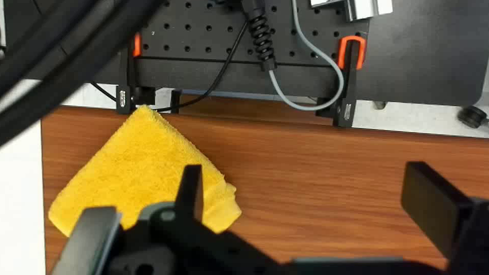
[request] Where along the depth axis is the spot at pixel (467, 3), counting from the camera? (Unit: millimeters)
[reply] 433 mm
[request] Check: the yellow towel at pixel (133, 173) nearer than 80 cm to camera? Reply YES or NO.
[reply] YES
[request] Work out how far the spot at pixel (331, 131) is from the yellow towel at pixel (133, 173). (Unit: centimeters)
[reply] 22.9 cm
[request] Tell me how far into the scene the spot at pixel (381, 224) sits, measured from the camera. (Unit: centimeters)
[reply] 44.2 cm
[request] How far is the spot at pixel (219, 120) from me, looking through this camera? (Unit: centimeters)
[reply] 43.1 cm
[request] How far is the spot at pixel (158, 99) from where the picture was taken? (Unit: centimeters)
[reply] 48.5 cm
